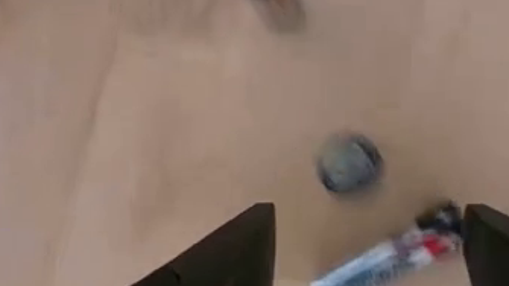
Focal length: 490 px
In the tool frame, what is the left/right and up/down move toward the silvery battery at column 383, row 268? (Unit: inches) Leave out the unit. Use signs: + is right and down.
(0.2, 1.1)
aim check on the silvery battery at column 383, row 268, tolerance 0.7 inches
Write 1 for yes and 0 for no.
0
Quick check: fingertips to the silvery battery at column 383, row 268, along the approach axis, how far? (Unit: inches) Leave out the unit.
1.1
